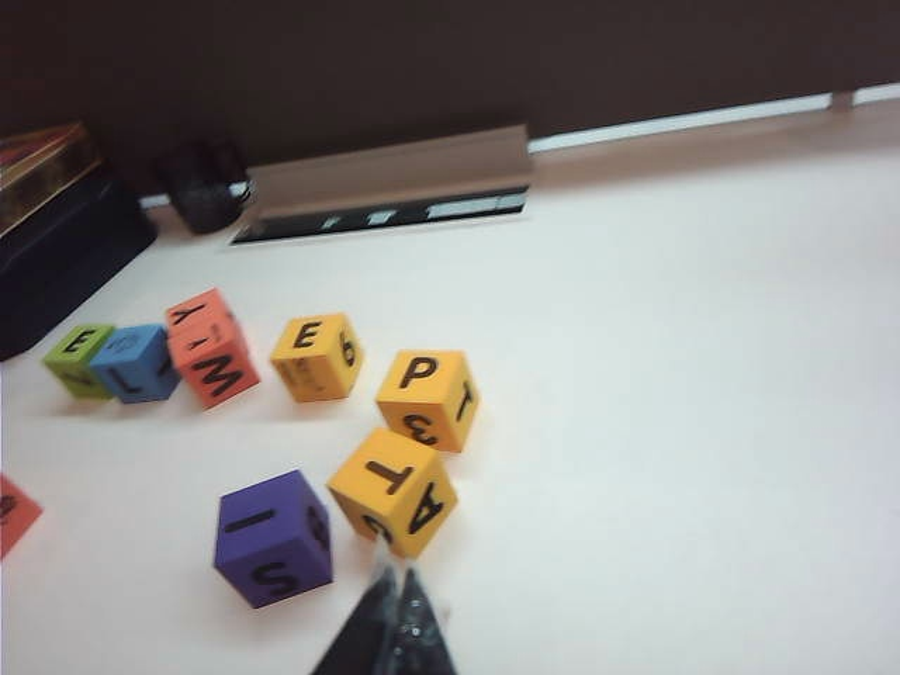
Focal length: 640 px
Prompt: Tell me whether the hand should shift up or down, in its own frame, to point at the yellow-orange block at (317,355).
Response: Down.

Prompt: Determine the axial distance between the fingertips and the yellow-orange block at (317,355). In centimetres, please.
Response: 34.0 cm.

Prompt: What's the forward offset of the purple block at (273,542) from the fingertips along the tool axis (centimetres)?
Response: 18.1 cm.

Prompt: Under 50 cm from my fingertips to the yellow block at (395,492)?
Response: Yep.

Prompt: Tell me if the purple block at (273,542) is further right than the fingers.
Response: Nope.

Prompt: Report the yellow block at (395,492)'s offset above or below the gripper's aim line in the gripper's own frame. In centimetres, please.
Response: Down: 18.3 cm.

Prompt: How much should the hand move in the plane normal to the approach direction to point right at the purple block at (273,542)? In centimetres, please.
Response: Left: 9.8 cm; down: 20.4 cm.

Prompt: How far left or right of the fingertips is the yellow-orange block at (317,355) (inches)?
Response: Left: 4.1 in.

